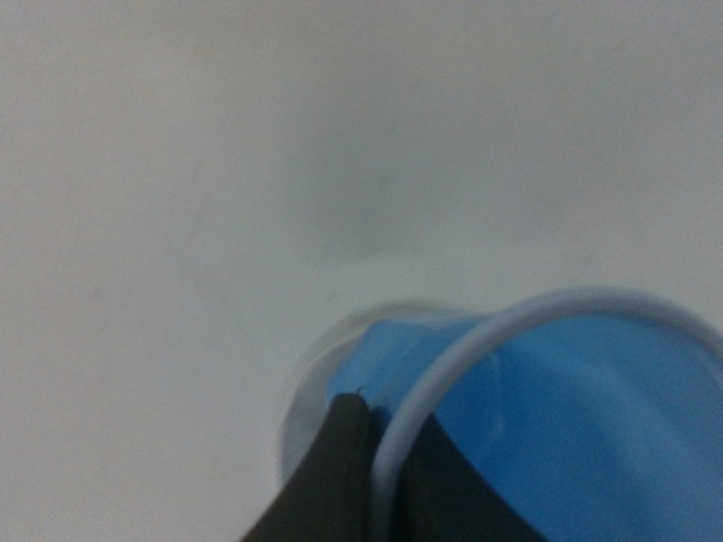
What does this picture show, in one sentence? It is a blurry close-up of a blue, cup-like object with a pale curved rim, with dark gripper fingers at the bottom edge and a plain pale surface behind.
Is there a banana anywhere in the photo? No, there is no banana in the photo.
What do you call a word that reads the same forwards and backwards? A palindrome
Relative to the point at [600, 475], how far back does the point at [220, 256] sit? Tell me briefly. The point at [220, 256] sits 4.9 centimetres further back.
Estimate the distance from the camera to the cup at [583, 422]. Tell me briefly. About 17.1 centimetres from the camera.
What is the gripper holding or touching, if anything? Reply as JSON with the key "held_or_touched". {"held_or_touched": "blue cup-like object with a pale rim"}
Q: distance between the cup at [583, 422] and the point at [326, 509]? Tell me briefly. That's roughly 10.9 centimetres.
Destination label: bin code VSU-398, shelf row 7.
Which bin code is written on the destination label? The bin code is VSU-398.
